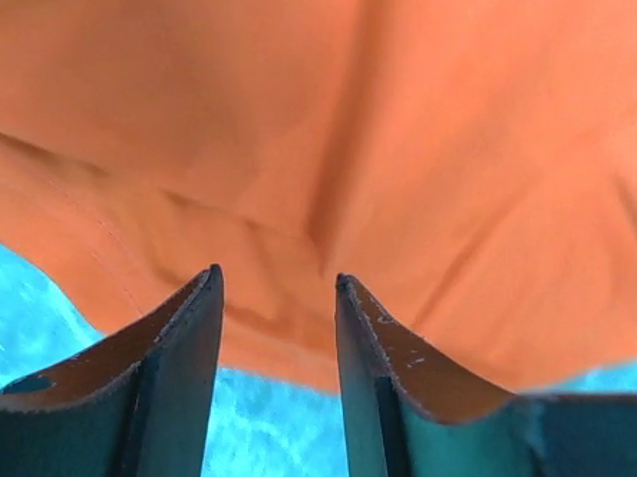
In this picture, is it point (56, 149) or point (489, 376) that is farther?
point (489, 376)

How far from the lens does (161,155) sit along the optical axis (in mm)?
185

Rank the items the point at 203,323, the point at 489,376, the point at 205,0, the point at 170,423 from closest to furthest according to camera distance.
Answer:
the point at 170,423
the point at 203,323
the point at 205,0
the point at 489,376

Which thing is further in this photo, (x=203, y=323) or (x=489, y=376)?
(x=489, y=376)

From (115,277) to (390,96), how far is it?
4.68 inches

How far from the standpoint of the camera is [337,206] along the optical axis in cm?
21.6

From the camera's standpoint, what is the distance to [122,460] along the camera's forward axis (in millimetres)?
69

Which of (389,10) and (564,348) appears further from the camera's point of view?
(564,348)

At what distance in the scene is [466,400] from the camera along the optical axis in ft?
0.24

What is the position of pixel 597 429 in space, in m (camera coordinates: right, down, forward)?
(0.016, 0.011, 0.033)

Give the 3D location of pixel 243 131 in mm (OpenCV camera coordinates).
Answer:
(-26, -37, 190)

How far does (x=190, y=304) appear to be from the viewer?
4.55 inches

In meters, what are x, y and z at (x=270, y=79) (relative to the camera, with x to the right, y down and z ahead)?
(-0.016, -0.053, 0.186)

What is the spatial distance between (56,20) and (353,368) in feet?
0.44

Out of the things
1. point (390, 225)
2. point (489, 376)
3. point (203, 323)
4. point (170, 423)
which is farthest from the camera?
point (489, 376)

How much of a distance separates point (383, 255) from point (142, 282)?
9.6 cm

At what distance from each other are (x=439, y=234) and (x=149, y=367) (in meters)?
0.17

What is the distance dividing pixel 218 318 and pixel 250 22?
0.10 metres

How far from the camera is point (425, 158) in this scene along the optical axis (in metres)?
0.22

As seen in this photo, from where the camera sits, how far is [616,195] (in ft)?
0.86

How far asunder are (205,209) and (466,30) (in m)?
0.11

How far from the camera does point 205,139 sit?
0.615ft

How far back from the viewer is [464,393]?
0.08 m
